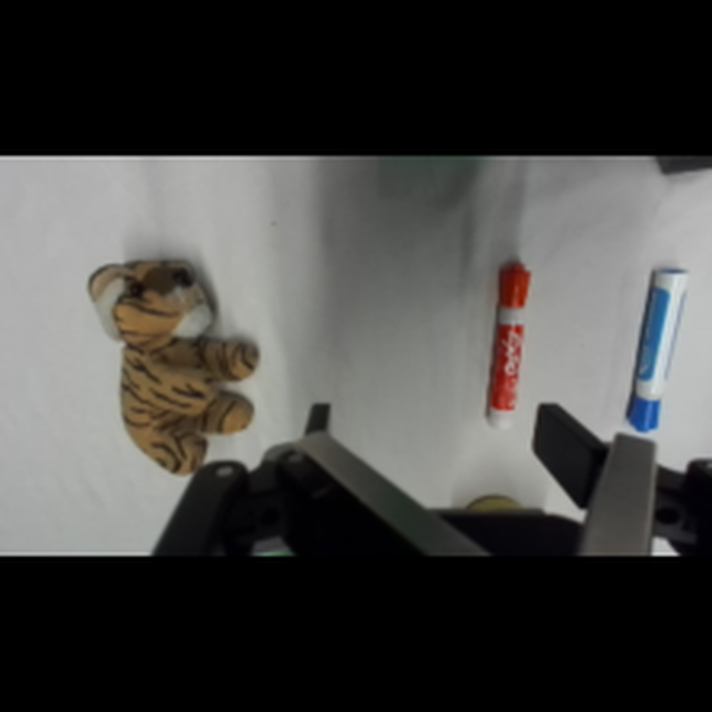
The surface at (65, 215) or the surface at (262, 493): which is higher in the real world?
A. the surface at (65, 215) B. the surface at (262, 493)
B.
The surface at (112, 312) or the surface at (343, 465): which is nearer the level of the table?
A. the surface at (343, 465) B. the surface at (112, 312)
B.
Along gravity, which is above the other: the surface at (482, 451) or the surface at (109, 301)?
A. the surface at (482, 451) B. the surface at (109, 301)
B.
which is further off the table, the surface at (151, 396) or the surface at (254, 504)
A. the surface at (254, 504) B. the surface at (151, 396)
A.
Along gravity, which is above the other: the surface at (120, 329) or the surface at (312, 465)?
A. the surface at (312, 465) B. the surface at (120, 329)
A.
